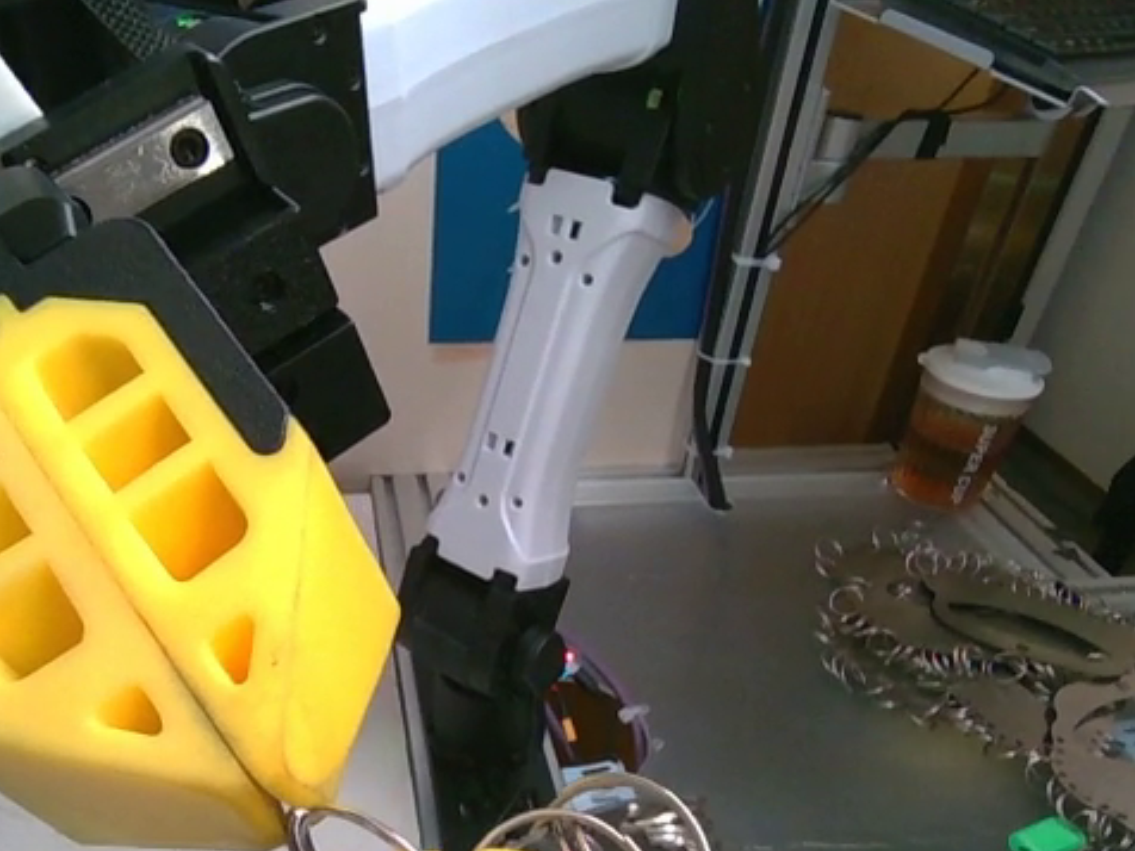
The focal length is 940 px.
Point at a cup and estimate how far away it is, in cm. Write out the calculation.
Position in the image: (976, 396)
Opposite edges: (948, 508), (990, 344)
Span in the image = sqrt((990 - 948)^2 + (508 - 344)^2) = 169 px
Physical span: about 14.2 cm
Distance = focal length * physical span / span in the image = 940 * 14.2 / 169 = 79.0 cm
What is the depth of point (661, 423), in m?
0.834
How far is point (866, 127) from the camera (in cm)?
67.5
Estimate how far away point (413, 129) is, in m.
0.271
